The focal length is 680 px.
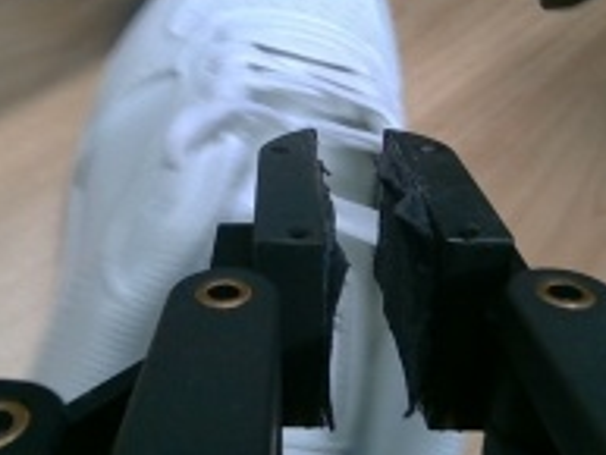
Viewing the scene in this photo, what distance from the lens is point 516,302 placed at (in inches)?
2.98

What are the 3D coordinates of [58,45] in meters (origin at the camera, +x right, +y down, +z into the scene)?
(-0.094, -0.070, 0.253)

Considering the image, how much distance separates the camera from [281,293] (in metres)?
0.08

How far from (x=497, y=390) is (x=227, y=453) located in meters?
0.04

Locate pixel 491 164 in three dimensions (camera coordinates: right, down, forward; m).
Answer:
(0.081, -0.027, 0.296)

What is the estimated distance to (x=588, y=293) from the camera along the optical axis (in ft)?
0.25

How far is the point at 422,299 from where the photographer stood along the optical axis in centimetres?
8.7

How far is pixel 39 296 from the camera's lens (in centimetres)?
20.9

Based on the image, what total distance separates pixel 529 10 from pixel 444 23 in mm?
58

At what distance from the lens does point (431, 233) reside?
0.282 ft

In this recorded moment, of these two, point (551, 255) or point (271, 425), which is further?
point (551, 255)

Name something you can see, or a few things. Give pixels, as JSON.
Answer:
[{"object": "blurred sneaker", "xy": [246, 39]}]

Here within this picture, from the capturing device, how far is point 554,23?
1.171ft

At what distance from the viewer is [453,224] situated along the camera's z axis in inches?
3.34

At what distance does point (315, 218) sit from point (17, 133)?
0.584ft

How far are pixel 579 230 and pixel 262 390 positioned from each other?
0.26 metres

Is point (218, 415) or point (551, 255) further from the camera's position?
point (551, 255)

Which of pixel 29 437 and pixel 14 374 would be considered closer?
pixel 29 437
